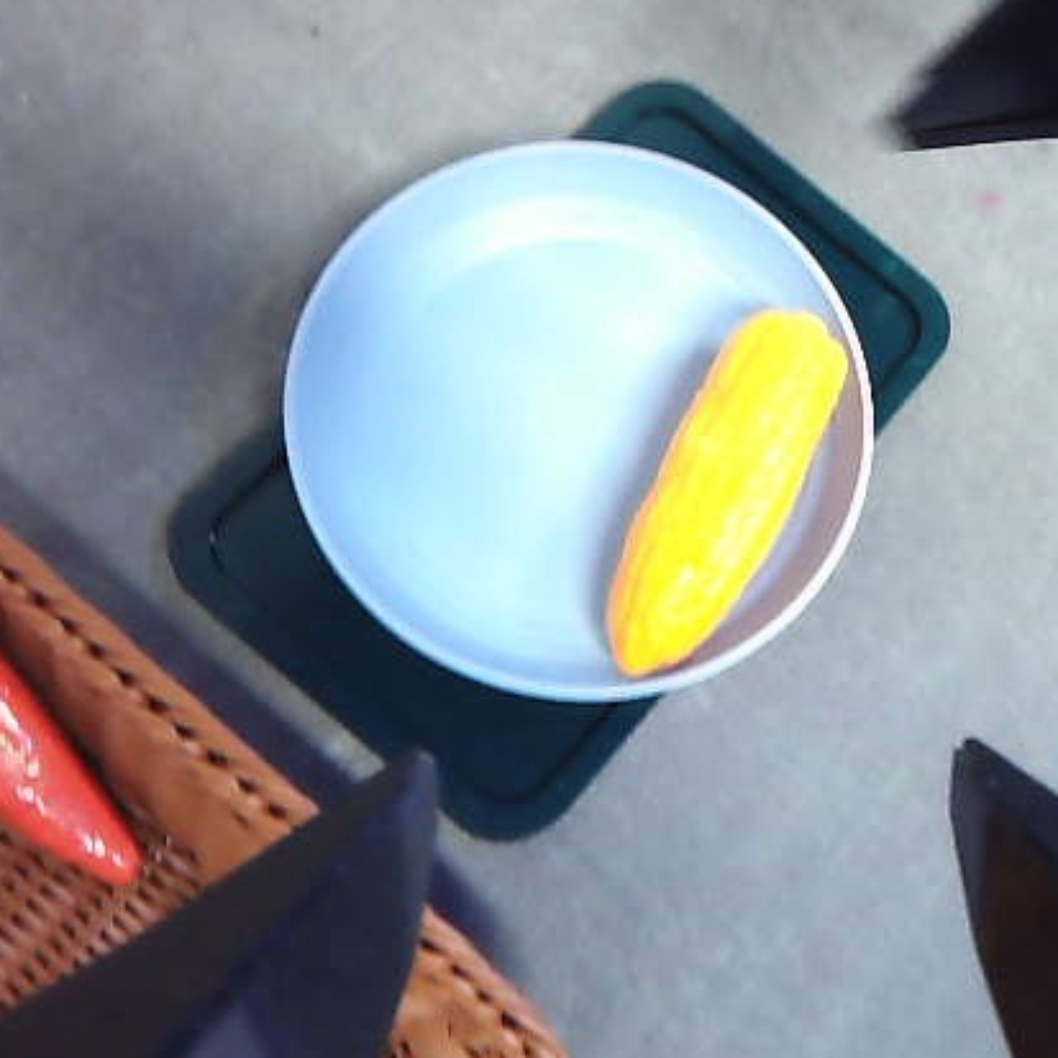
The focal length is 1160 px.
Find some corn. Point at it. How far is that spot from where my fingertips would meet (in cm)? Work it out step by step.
Where the fingertips would meet: pixel (707, 777), depth ~ 12.3 cm
Corn: pixel (731, 482), depth ~ 39.4 cm
Forward = object depth - fingertip depth = 39.4 - 12.3 = 27.1 cm
Right of the fingertips ~ 1.0 cm
Down from the fingertips ~ -3.5 cm
Straight-line distance = sqrt(forward**2 + right**2 + down**2) = sqrt(27.1**2 + 1.0**2 + (-3.5)**2) = 27.3 cm
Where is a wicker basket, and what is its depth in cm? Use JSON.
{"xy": [11, 959], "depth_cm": 34.9}
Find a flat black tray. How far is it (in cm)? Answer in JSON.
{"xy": [887, 306], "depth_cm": 46.5}
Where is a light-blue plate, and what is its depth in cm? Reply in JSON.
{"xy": [475, 395], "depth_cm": 42.8}
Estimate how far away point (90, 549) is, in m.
0.395
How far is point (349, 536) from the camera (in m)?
0.393
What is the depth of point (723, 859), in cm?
40.1
